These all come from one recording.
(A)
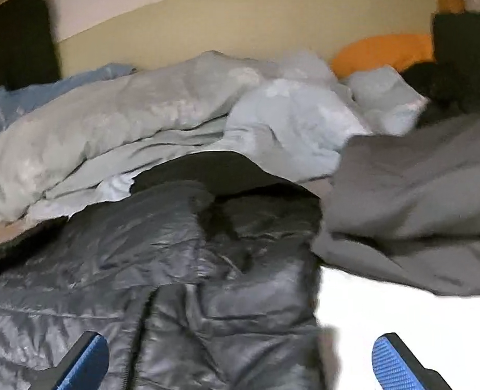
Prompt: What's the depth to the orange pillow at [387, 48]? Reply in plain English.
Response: I'd say 80.7 cm.

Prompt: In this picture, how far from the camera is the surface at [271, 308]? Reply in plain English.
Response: That's 19.2 cm.

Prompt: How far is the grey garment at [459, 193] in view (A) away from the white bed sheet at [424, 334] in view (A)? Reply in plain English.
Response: Just about 10.9 cm.

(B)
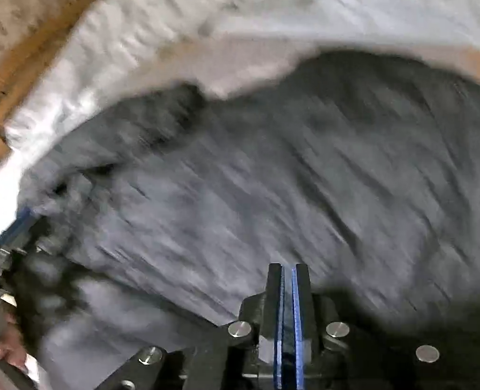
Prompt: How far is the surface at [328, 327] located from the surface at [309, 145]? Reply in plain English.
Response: That's roughly 18.2 cm.

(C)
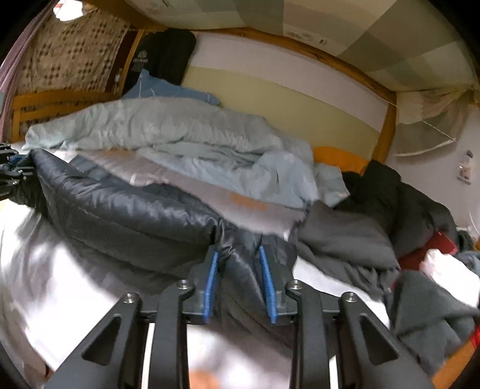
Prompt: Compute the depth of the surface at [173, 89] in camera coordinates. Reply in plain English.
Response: The camera is 100.9 cm from the surface at [173, 89].

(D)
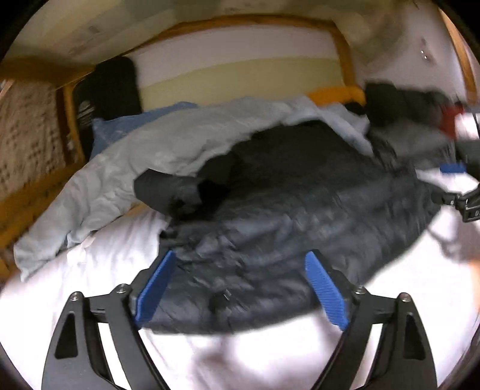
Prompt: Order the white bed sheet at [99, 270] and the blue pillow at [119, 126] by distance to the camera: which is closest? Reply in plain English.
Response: The white bed sheet is closer to the camera.

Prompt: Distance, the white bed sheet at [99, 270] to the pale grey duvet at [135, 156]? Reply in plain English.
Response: About 46.8 cm, straight-line.

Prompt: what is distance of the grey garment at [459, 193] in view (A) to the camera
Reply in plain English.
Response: It's 20.3 cm away.

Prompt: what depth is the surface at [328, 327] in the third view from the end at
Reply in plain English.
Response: Its depth is about 7.7 cm.

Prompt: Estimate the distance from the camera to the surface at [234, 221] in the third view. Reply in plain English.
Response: Its depth is about 47.5 cm.

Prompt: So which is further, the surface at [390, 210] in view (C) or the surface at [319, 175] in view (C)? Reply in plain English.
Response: I think the surface at [319, 175] in view (C).

